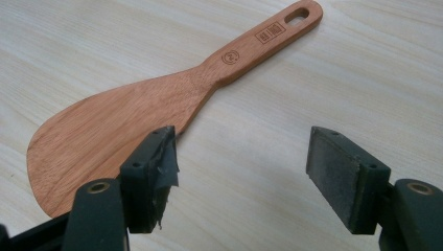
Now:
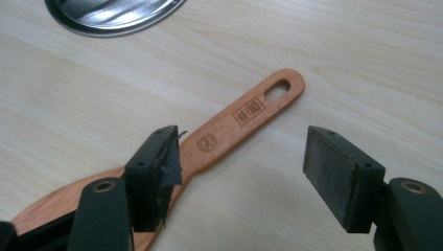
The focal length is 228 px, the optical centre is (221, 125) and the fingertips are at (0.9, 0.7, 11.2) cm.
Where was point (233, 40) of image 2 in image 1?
out of view
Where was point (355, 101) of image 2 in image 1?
[369, 32]
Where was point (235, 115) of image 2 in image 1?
[257, 35]
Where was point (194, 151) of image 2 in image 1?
[219, 63]
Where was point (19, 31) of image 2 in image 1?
out of view
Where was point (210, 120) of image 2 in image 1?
[234, 40]
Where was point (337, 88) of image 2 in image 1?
[353, 20]
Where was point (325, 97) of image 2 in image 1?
[341, 27]
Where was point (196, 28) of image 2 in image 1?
out of view
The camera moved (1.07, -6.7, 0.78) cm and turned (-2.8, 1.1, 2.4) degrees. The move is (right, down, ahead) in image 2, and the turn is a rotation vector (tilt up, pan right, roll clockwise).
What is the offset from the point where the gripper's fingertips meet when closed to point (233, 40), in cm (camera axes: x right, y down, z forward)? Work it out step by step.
Match in image 1: out of view, so can't triangulate
Estimated depth ≈ 17.7 cm
Right of the camera = (x - centre x) × depth / focal length = (233 - 221) × 17.7 / 228 = 0.9 cm
Down from the camera = (y - centre y) × depth / focal length = (40 - 125) × 17.7 / 228 = -6.6 cm
Offset = (right, down, depth) - fingertips = (0.9, -6.6, 17.7) - (0.9, 0.7, 11.2) = (0.0, -7.3, 6.5) cm
Is that point where the fingertips would close? no
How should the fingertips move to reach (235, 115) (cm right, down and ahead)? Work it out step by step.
Match in image 1: (257, 35)
Lens distortion: small
Without the rotation = (257, 35) rotated by (2.8, -1.1, -2.4) degrees = (249, 21)
Shift in y = 21 - 115 = -94 px
Pixels from centre = 21 - 125 = -104 px
Depth = (focal length × move down - pixels from centre × move ahead) / shift = (228 × (-6.7) - (-104) × 0.78) / (-94) = (-1527.6 - (-81.12)) / (-94) = -1446.48 / (-94) = 15.4 cm
Right of the camera = (x - centre x) × depth / focal length = (235 - 221) × 15.4 / 228 = 0.9 cm
Down from the camera = (y - centre y) × depth / focal length = (115 - 125) × 15.4 / 228 = -0.7 cm
Offset = (right, down, depth) - fingertips = (0.9, -0.7, 15.4) - (0.9, 0.7, 11.2) = (0.0, -1.4, 4.2) cm
Is that point where the fingertips would close? no
